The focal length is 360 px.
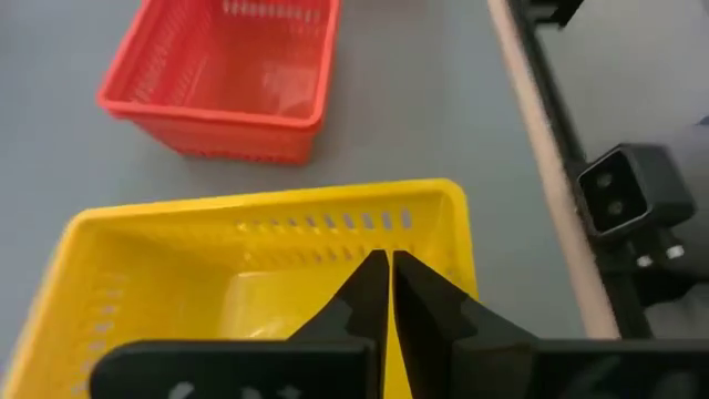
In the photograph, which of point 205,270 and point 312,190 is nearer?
point 312,190

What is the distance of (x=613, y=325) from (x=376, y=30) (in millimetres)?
268

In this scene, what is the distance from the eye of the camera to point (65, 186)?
0.222 metres

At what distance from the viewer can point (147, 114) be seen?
0.180 m

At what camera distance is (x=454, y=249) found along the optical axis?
0.379ft

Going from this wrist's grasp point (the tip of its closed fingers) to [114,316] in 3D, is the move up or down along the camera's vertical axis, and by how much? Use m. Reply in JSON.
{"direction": "down", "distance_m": 0.029}

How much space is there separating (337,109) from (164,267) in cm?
15.3

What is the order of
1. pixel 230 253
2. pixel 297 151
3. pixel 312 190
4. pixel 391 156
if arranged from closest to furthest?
pixel 312 190
pixel 230 253
pixel 297 151
pixel 391 156

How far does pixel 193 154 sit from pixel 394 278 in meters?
0.188

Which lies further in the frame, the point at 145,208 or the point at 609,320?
the point at 609,320

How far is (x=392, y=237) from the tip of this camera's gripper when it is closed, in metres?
0.052

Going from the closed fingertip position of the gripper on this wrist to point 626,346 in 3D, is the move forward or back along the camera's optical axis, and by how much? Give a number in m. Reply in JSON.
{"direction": "back", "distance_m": 0.075}

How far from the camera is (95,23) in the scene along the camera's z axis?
0.279 meters

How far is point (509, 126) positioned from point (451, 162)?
0.057 m

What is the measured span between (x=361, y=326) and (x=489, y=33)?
313 millimetres

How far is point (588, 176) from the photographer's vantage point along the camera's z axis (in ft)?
0.737

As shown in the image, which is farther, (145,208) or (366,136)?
(366,136)

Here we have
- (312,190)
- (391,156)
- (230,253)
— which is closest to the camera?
(312,190)

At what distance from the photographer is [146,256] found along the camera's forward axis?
166 millimetres

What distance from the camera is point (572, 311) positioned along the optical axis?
21.1cm

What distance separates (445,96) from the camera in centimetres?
27.1

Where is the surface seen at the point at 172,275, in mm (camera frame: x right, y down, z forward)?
(-93, 36, 179)

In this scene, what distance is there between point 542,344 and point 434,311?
3.3cm

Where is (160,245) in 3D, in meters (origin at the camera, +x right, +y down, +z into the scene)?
(-0.092, 0.020, 0.166)

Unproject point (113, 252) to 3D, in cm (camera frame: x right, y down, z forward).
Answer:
(-10.4, 2.1, 15.1)

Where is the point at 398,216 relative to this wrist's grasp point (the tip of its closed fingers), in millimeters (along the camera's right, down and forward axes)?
(6, -14, 31)

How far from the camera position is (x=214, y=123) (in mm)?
185
